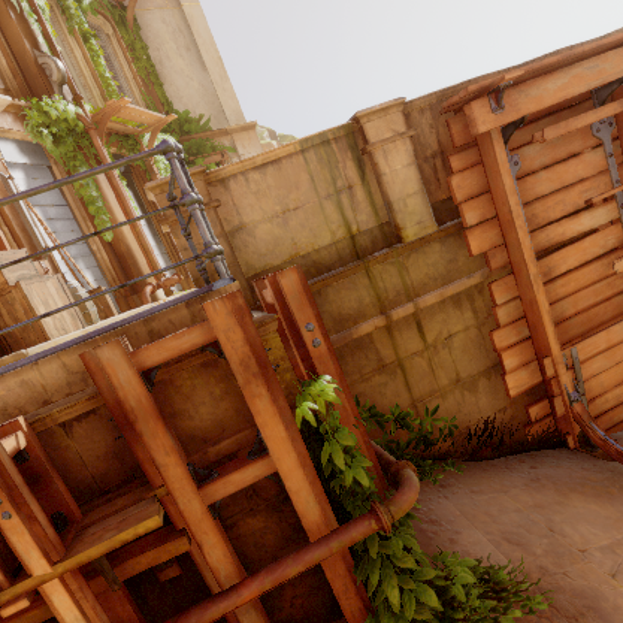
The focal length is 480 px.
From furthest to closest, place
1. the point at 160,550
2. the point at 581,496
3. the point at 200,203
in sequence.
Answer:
1. the point at 581,496
2. the point at 200,203
3. the point at 160,550

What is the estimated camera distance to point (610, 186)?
628cm

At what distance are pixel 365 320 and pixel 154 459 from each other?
324 centimetres

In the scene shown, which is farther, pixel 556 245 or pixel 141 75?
pixel 141 75

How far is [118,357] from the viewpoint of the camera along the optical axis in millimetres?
2923

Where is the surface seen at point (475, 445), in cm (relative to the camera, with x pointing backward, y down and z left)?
(-607, 180, -219)

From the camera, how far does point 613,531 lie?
4268 millimetres

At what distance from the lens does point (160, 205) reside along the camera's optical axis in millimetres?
5072

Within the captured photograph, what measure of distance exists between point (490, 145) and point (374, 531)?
4.41m

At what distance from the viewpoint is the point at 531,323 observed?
19.5ft

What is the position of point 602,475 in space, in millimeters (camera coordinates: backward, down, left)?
(-5160, 1902, -3364)

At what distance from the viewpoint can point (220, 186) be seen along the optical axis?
5.33m

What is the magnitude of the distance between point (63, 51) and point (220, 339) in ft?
44.3

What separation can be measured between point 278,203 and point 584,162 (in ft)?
12.9

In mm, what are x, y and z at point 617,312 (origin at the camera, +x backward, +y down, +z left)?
(-6387, 46, -4186)

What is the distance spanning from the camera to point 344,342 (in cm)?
549

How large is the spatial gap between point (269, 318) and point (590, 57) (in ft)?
17.8

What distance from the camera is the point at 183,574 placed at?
3325 mm

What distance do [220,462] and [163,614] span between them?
121 cm

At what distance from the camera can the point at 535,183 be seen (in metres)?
6.00

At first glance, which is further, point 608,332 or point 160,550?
point 608,332

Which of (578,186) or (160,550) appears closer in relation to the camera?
(160,550)

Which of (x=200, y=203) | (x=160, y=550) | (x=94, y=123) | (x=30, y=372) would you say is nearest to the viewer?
(x=160, y=550)
